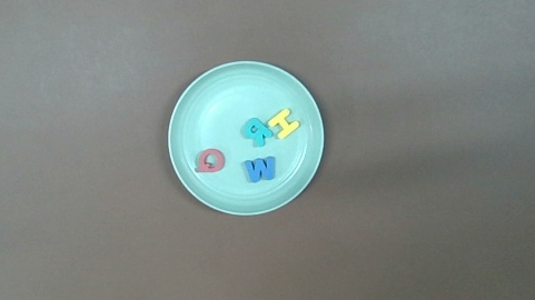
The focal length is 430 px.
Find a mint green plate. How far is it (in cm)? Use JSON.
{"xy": [235, 92], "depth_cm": 56.2}
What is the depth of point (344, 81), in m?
0.558
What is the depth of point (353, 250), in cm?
60.7
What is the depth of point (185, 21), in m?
0.549
